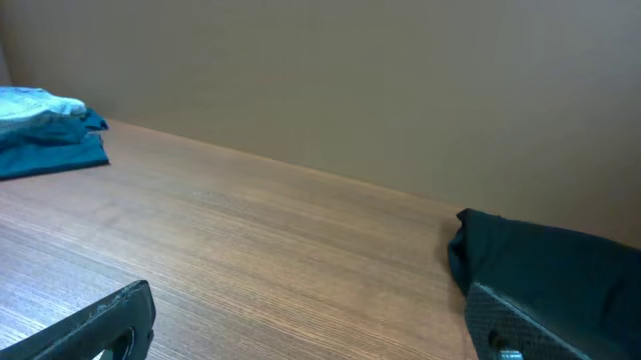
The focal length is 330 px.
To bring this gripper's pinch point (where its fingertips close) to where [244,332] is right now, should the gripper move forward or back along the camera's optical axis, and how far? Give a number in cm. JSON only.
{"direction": "forward", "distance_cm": 20.3}

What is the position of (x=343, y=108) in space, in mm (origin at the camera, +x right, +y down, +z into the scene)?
(47, -129, 596)

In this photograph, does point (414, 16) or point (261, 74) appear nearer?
point (414, 16)

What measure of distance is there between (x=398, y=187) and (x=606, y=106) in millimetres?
332

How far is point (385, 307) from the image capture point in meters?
0.348

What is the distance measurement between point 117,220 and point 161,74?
1.281ft

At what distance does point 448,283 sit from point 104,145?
659mm

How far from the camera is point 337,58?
56.5 centimetres

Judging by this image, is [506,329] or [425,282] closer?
[506,329]

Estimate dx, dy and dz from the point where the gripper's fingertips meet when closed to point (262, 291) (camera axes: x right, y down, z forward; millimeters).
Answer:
(-58, 86, 251)

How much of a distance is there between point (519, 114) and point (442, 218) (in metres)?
0.205

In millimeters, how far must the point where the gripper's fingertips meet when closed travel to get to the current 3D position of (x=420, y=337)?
275

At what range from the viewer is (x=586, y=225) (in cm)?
54.5

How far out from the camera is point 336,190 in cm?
59.1

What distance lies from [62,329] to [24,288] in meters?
0.346

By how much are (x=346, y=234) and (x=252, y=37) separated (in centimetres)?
39.8

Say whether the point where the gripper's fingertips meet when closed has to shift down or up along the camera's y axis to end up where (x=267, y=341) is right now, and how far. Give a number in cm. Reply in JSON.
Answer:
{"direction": "down", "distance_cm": 11.3}

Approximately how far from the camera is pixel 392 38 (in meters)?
0.525

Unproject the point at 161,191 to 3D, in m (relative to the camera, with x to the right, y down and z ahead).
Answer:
(-0.244, 0.020, 0.507)

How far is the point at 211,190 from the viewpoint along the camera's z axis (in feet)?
1.733

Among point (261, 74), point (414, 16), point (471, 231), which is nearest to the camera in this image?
point (471, 231)

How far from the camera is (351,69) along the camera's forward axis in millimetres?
564

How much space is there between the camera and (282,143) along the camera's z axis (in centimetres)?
66.3

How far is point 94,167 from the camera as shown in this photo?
546 millimetres

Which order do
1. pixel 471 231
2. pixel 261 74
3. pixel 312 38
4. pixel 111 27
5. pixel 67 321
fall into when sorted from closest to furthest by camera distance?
pixel 67 321, pixel 471 231, pixel 312 38, pixel 261 74, pixel 111 27

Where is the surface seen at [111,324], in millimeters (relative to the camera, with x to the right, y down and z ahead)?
(-47, 33, 74)

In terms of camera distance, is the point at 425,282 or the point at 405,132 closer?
the point at 425,282
